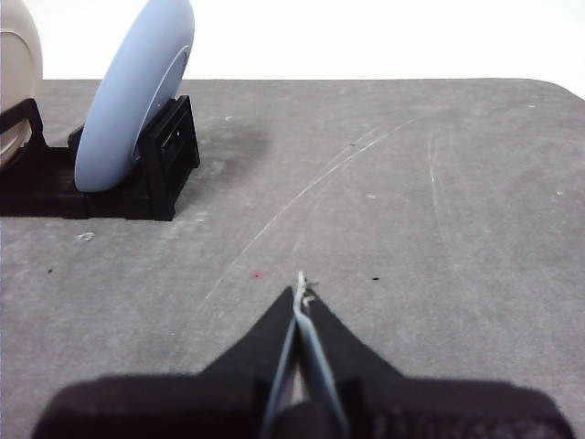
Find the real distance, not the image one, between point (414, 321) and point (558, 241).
16.3cm
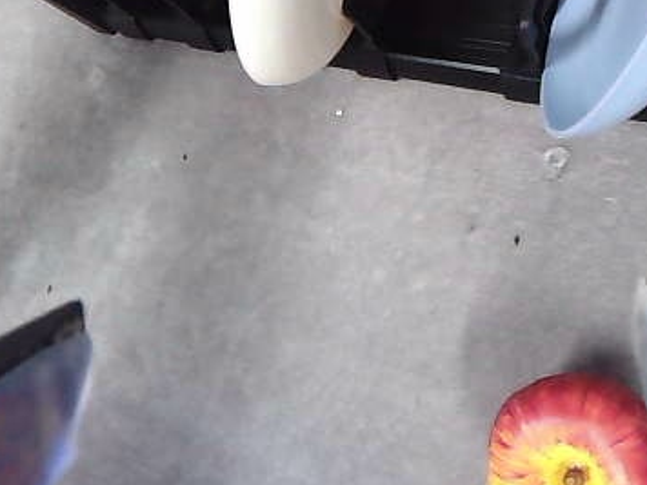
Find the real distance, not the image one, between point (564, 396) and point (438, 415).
9.5cm
